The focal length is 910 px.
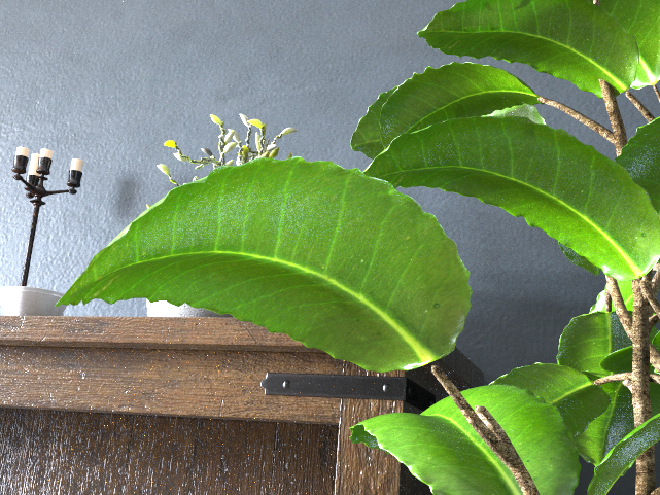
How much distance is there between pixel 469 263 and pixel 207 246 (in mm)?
1234

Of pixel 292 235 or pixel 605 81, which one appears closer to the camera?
pixel 292 235

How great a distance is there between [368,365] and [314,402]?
649 mm

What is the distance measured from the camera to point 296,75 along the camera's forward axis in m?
1.91

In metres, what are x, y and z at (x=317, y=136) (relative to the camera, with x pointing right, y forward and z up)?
(-0.03, 1.85, 0.23)

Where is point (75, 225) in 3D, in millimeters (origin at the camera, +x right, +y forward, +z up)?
(-558, 1983, 47)

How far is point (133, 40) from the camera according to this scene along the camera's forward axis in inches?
81.8

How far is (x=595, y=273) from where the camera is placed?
116cm

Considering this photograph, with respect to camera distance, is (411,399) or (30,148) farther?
(30,148)

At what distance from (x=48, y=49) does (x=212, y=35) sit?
0.44 m

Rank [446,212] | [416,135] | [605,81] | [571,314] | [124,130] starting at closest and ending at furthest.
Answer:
1. [416,135]
2. [605,81]
3. [571,314]
4. [446,212]
5. [124,130]

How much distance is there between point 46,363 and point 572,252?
80 cm

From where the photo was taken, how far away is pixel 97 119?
6.71 ft

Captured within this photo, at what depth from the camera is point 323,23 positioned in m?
1.93

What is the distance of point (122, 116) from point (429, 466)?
154 cm

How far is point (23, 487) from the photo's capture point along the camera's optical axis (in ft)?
5.87

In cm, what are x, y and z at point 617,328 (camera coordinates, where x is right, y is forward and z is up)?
(32, 104, -9)

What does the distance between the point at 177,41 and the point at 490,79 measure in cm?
117

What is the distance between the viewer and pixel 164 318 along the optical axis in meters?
1.31

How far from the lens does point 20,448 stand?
182 cm

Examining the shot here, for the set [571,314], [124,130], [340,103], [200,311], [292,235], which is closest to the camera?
[292,235]

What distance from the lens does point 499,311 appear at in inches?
64.5

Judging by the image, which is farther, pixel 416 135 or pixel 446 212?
pixel 446 212
